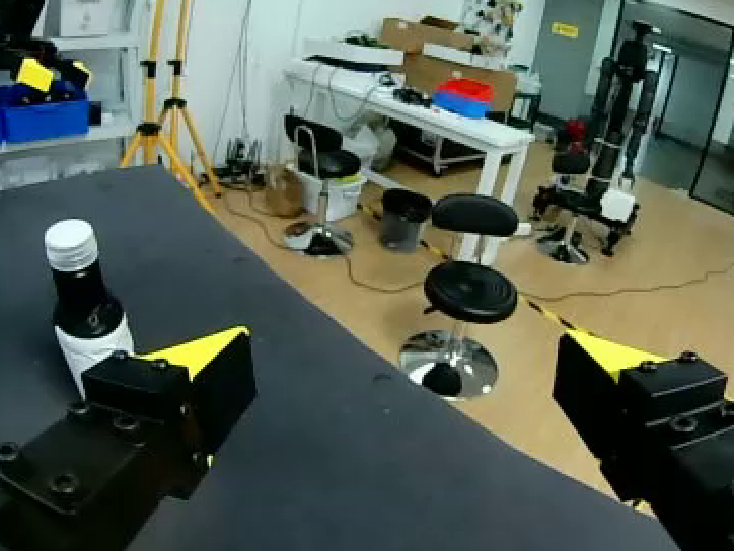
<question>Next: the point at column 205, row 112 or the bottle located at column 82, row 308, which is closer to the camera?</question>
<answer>bottle located at column 82, row 308</answer>
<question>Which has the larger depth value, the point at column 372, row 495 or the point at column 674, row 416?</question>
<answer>point at column 372, row 495</answer>
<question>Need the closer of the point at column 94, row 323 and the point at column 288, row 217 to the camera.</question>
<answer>point at column 94, row 323</answer>
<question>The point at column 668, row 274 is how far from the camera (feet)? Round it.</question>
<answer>8</answer>
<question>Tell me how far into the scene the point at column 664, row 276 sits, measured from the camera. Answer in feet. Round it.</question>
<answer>8</answer>
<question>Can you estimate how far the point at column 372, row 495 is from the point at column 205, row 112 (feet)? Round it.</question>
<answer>8</answer>
